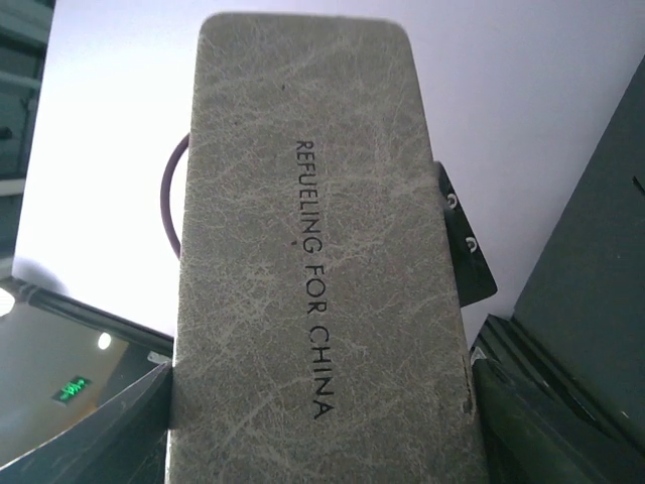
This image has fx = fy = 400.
Input: Using depth, how far is the spot at (x=412, y=277) from the spot at (x=297, y=324)? Reply in plain English.
Output: The segment joining the spot at (x=412, y=277) and the spot at (x=297, y=324) has a length of 2.9 centimeters.
Input: What depth does the camera see the spot at (x=551, y=250) at? Reply in plain English.
Output: The depth of the spot at (x=551, y=250) is 63.1 centimeters.
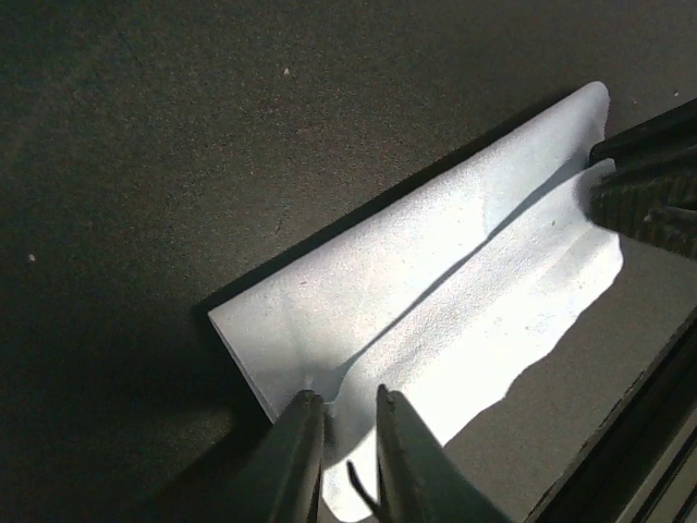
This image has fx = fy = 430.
Input: Using depth, how far is the spot at (x=378, y=387) from the spot at (x=511, y=286)? Reply in plain English.
Output: The segment joining the spot at (x=378, y=387) and the spot at (x=511, y=286) has a length of 5.2 centimeters.
Input: What depth does the camera see the spot at (x=347, y=260) at? Reply in plain English.
Output: The depth of the spot at (x=347, y=260) is 10.0 centimeters.
